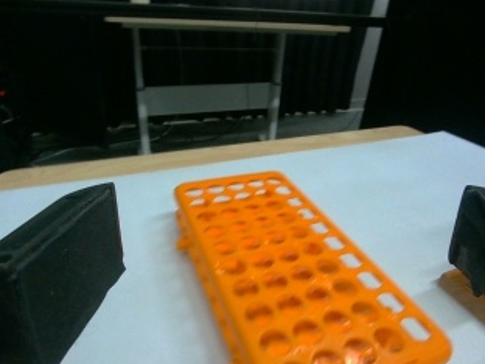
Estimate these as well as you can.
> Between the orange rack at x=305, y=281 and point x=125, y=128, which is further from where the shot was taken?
Point x=125, y=128.
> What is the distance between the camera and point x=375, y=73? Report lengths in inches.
~61.2 in.
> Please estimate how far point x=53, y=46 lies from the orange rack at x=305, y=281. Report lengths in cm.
~171.3 cm.
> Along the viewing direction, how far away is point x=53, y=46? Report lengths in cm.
~153.7 cm.
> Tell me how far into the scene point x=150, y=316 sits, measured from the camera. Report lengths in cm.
~26.3 cm.
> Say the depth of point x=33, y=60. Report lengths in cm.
~164.3 cm.
